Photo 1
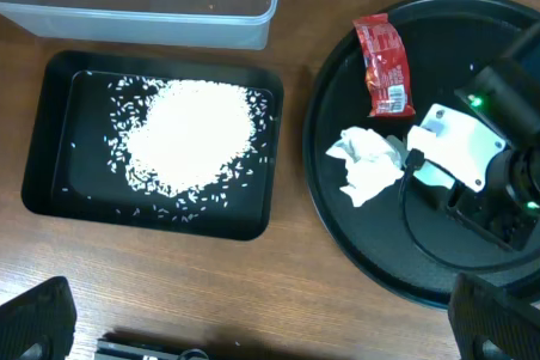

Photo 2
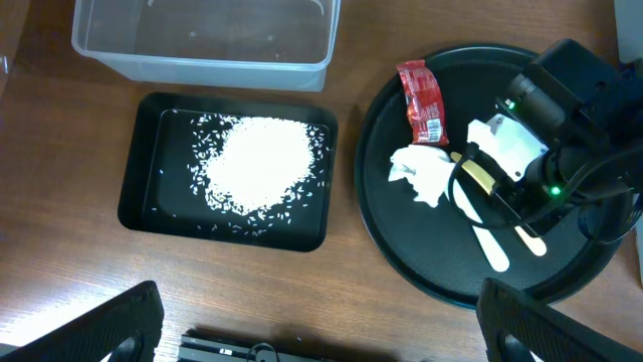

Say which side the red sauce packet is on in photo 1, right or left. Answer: Right.
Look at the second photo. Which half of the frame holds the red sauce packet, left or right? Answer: Right.
